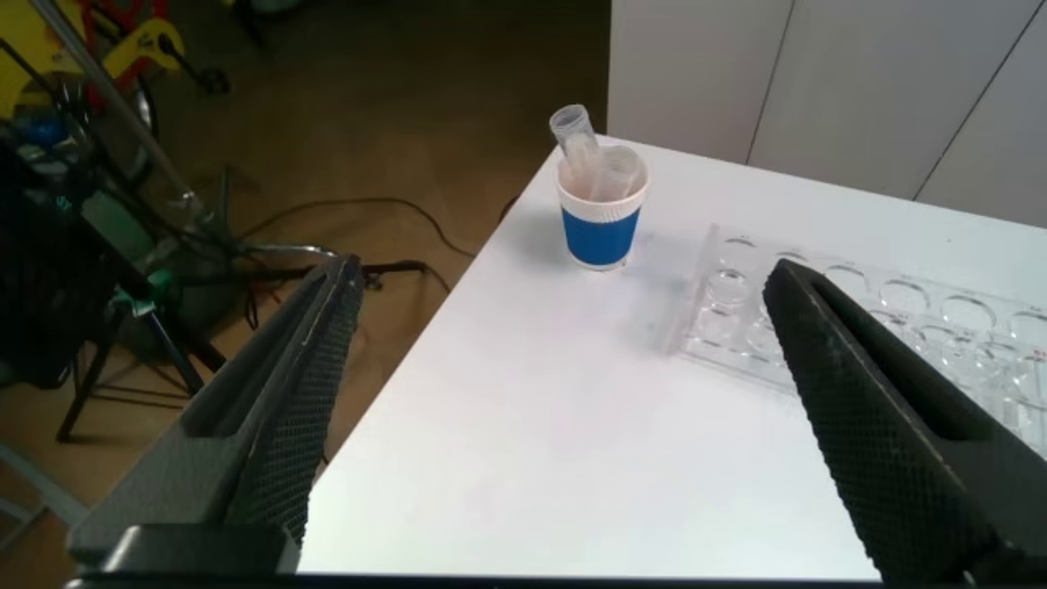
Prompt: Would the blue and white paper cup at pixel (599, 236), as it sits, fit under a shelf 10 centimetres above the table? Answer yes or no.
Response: Yes

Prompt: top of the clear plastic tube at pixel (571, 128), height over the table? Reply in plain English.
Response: It reaches 13.0 centimetres.

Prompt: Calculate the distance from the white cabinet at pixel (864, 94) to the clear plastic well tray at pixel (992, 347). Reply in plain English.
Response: Around 105.6 centimetres.

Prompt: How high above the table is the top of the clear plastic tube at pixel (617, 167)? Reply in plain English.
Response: Its top is 10.3 centimetres up.

